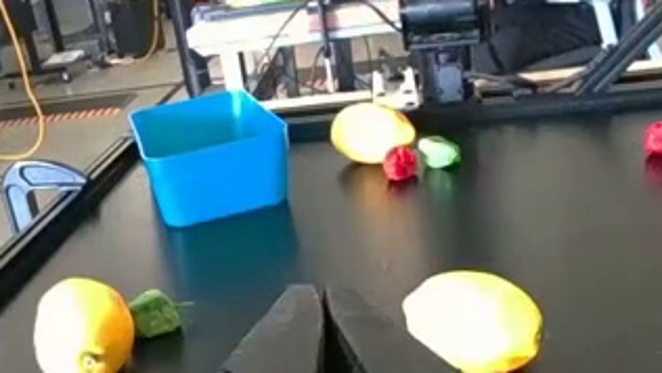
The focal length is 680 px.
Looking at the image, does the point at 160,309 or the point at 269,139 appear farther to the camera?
the point at 269,139

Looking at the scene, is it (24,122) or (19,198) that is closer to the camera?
(19,198)

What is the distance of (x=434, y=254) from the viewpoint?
459mm

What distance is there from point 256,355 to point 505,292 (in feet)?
0.909

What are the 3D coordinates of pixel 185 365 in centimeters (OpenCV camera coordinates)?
(-8.2, 10.0, 37.1)

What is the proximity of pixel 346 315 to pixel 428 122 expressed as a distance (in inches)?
25.04

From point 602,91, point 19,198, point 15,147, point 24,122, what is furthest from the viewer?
point 24,122

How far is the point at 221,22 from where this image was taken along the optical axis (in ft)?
5.786

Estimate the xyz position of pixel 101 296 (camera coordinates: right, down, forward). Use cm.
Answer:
(-12.8, 6.1, 36.6)

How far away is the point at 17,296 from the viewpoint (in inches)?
18.70

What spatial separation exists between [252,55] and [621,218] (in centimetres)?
165.7

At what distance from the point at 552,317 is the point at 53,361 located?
26.9 centimetres

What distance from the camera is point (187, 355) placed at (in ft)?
1.247

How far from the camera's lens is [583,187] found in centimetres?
53.0

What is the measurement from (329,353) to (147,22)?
4.960 meters

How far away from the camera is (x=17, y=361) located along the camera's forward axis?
389 millimetres

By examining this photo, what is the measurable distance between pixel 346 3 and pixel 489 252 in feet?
4.389

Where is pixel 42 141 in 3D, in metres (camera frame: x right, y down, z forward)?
(-1.587, -0.248, 3.603)

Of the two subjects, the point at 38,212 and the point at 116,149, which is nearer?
the point at 38,212

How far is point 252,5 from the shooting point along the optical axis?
1.778m

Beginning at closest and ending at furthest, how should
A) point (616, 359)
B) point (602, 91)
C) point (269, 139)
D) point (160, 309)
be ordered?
point (616, 359), point (160, 309), point (269, 139), point (602, 91)

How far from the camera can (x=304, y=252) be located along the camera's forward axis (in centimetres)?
48.3

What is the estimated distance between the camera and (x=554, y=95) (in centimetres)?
69.8
